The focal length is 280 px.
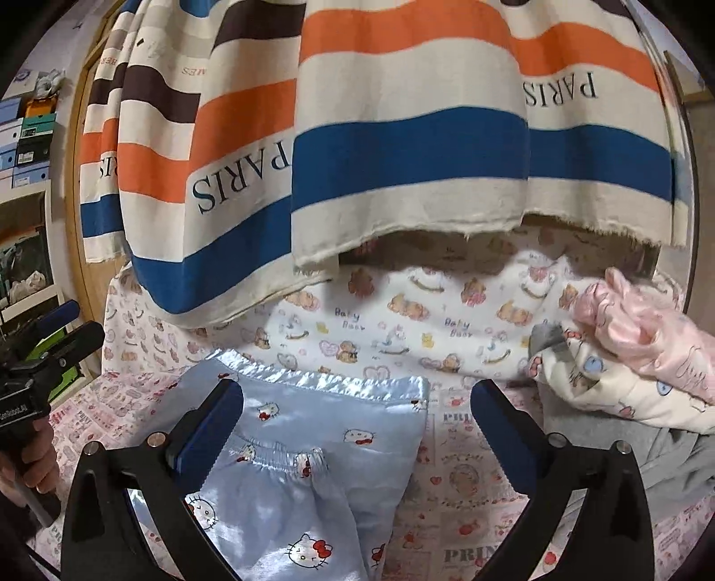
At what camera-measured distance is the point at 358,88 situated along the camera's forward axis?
0.19m

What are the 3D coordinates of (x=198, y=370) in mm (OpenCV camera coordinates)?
(-220, 95, 323)

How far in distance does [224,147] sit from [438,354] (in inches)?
13.03

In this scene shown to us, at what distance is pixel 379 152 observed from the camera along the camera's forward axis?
215 mm

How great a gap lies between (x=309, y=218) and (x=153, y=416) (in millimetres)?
311

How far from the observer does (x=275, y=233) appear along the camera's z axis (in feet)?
1.00

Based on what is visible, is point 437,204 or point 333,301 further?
point 333,301

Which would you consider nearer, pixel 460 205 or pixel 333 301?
pixel 460 205

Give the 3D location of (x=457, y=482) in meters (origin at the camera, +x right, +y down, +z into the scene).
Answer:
(0.088, 0.161, 0.193)

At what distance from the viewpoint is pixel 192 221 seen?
0.23m

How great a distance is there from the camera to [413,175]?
221 millimetres

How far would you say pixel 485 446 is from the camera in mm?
228

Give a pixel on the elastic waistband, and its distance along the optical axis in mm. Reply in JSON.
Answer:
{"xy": [277, 456], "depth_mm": 215}

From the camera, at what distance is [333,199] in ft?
0.69

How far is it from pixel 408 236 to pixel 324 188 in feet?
0.68

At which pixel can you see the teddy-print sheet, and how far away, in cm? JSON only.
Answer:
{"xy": [402, 322], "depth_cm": 31.7}

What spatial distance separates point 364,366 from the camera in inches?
14.04

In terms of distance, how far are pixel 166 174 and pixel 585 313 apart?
481 mm

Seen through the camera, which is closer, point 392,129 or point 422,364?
point 392,129
